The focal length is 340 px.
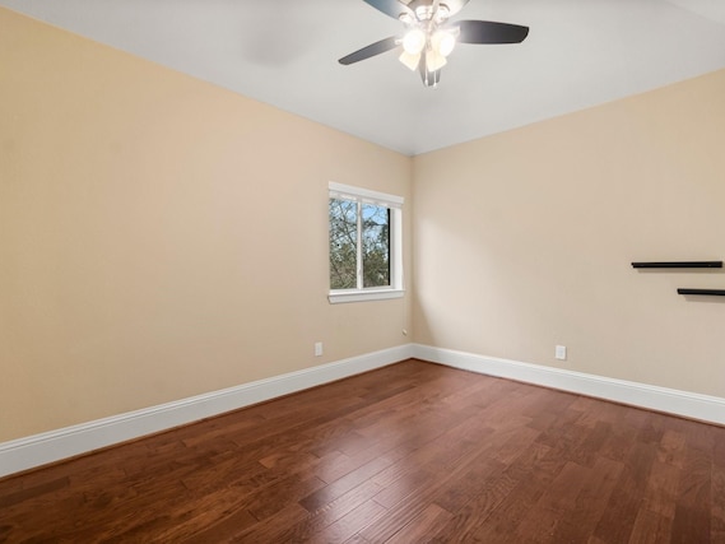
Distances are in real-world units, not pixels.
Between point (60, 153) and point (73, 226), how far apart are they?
425 millimetres

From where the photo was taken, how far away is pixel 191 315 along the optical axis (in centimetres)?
262

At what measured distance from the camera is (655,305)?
2.62 metres

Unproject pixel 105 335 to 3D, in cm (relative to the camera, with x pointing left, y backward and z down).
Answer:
(161, -225, 40)

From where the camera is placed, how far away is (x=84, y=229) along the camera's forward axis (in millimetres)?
2195

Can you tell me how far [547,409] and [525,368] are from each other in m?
0.67

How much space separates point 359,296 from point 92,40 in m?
2.81

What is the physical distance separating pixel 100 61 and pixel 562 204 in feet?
12.0

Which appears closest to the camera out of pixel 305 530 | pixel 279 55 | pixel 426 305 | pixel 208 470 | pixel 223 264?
pixel 305 530

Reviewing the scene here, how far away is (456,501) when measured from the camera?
1.63 meters

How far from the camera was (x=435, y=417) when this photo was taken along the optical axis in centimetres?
259

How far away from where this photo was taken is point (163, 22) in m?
2.08

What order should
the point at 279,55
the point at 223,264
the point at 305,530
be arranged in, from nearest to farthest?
1. the point at 305,530
2. the point at 279,55
3. the point at 223,264

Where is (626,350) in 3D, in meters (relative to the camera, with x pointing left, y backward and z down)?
(-2.21, -2.75, 0.66)

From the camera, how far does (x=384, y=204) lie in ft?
13.2

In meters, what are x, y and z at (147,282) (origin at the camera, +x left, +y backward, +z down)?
(1.45, -2.41, 0.07)

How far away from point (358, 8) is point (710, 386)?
3.46 meters

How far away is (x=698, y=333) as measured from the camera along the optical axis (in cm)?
243

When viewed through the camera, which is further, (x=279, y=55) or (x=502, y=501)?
(x=279, y=55)

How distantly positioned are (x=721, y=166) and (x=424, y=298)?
2.82m

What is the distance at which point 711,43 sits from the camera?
2076 millimetres

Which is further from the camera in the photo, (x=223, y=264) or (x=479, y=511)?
(x=223, y=264)

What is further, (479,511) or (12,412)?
(12,412)
